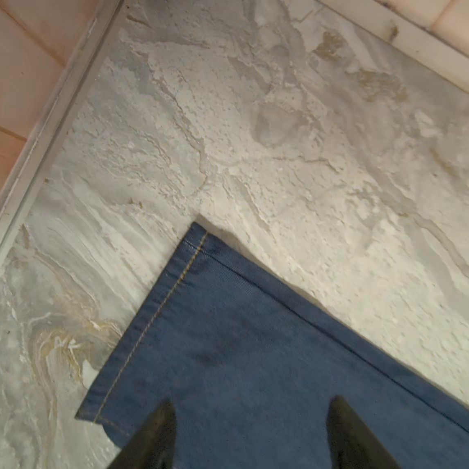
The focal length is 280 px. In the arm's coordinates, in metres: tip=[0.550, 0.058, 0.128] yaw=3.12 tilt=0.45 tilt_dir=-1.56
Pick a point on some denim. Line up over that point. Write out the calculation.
Denim: pixel (227, 345)
Where the gripper would land: (254, 321)
Error right in the picture ≈ -0.021 m
Error up in the picture ≈ -0.017 m
Picture right, in the arm's axes = (cos(yaw), sin(yaw)) = (cos(3.12), sin(3.12)) = (-1.000, 0.022)
Picture up, in the arm's axes = (-sin(yaw), cos(yaw)) = (-0.022, -1.000)
Move = error right × picture right + error up × picture up = -0.021 × (-1.000, 0.022) + (-0.017) × (-0.022, -1.000) = (0.021, 0.017) m
Target = tip + move = (0.550, 0.058) + (0.021, 0.017) = (0.571, 0.075) m
Length of the move = √(0.021² + 0.017²) = 0.027 m
Already lined up (within 0.02 m)? 0.027 ≥ 0.02, so no
